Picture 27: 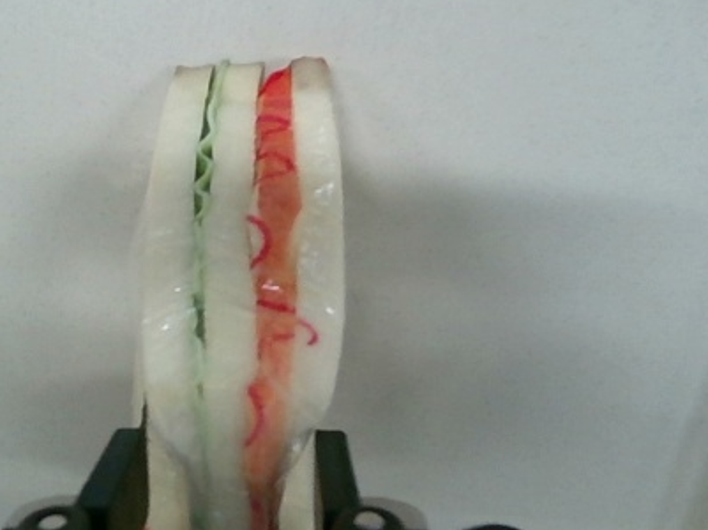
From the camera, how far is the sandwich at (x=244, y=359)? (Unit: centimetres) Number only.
14.7
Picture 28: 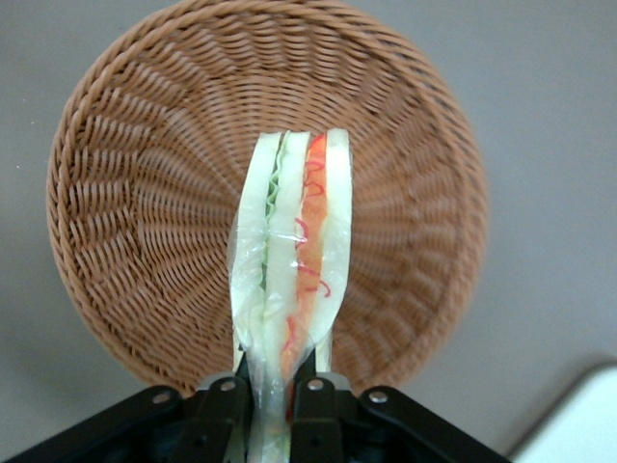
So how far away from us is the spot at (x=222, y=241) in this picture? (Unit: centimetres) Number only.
29.2
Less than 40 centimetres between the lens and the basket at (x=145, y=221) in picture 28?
yep
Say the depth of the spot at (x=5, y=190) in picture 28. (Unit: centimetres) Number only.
30.6
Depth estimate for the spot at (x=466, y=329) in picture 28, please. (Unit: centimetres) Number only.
31.4
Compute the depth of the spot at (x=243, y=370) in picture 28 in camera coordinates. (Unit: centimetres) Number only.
12.9
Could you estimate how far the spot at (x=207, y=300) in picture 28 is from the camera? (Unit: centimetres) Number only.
30.2
